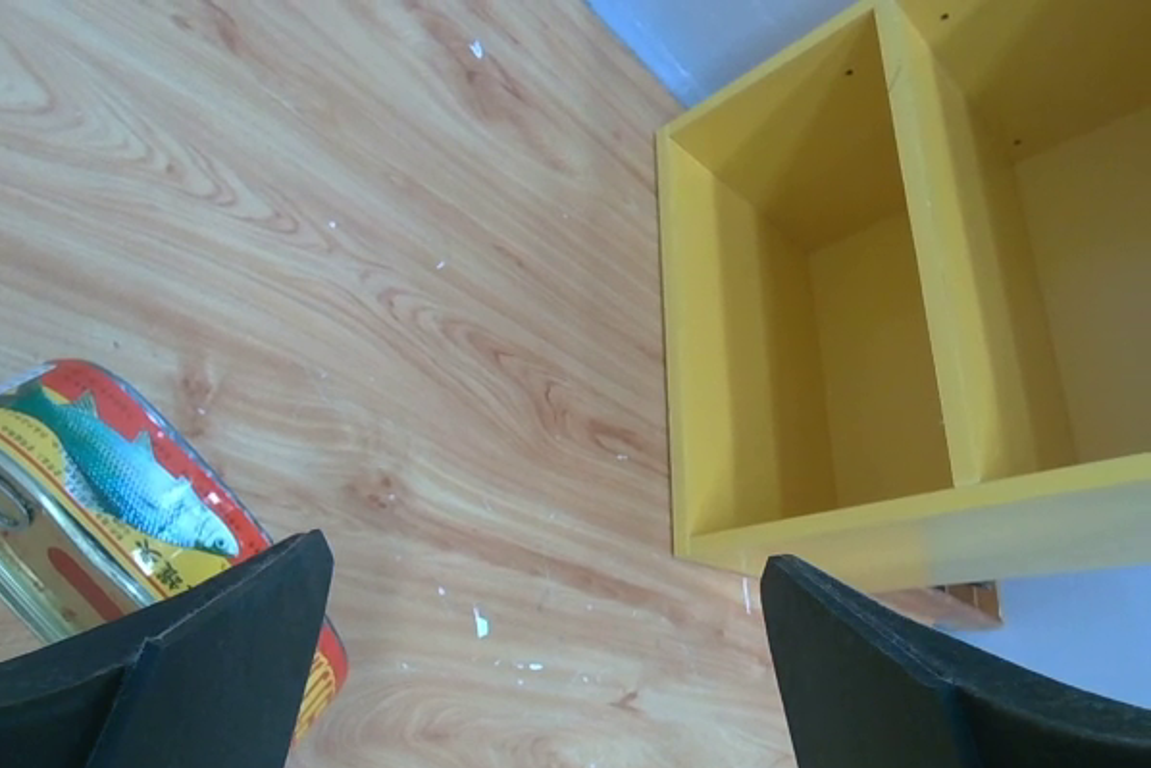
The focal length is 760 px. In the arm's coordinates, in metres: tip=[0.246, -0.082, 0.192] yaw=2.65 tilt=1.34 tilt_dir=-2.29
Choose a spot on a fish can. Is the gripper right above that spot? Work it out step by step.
Fish can: at (66, 489)
Spot straight below the gripper: (191, 646)
Error right in the image: about -0.063 m
Error up in the image: about 0.027 m
Image right, in the arm's axes = (cos(yaw), sin(yaw)) = (cos(2.65), sin(2.65)) = (-0.882, 0.472)
Image up, in the arm's axes = (-sin(yaw), cos(yaw)) = (-0.472, -0.882)
Move = error right * image right + error up * image up = -0.063 * (-0.882, 0.472) + 0.027 * (-0.472, -0.882) = (0.043, -0.054) m
New position = tip + move = (0.246, -0.082) + (0.043, -0.054) = (0.289, -0.136) m
Length of the move = sqrt(0.043^2 + (-0.054)^2) = 0.069 m
Lined up (within 0.02 m)? 0.069 >= 0.02, so no
